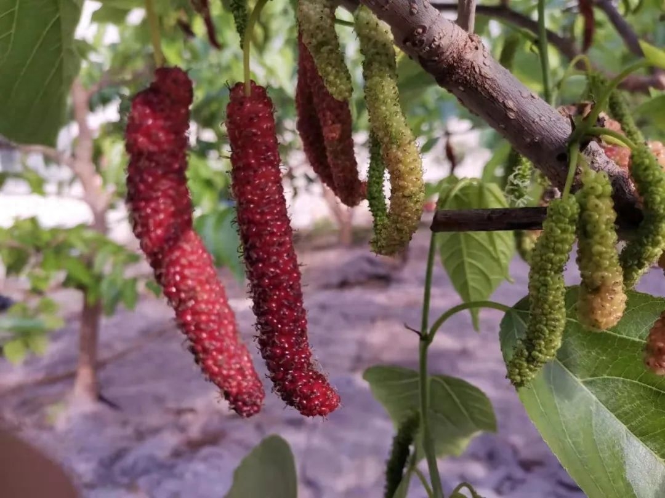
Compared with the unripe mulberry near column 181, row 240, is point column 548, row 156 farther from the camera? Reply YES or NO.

YES

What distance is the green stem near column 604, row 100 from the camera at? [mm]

254 mm

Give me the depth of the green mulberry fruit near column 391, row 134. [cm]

24.4 cm

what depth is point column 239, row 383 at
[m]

0.230 m

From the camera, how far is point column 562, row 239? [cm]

23.5 cm

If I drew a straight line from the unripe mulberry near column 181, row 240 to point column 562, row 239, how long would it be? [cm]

9.9 cm

